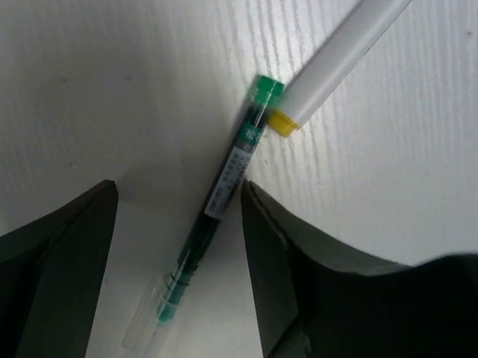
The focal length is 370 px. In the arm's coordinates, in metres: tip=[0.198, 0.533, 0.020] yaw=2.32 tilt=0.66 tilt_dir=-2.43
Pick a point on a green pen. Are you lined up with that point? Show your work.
Green pen: pixel (223, 189)
Spot straight below the gripper: (178, 188)
Error right in the image ≈ 0.018 m
Error up in the image ≈ 0.002 m
Image right, in the arm's axes = (cos(yaw), sin(yaw)) = (cos(2.32), sin(2.32)) = (-0.681, 0.732)
Image up, in the arm's axes = (-sin(yaw), cos(yaw)) = (-0.732, -0.681)
Move = error right × image right + error up × image up = 0.018 × (-0.681, 0.732) + 0.002 × (-0.732, -0.681) = (-0.014, 0.012) m
New position = tip + move = (0.198, 0.533) + (-0.014, 0.012) = (0.184, 0.545) m
Distance to move = √((-0.014)² + 0.012²) = 0.018 m
Lined up (within 0.02 m)? 0.018 < 0.02, so yes
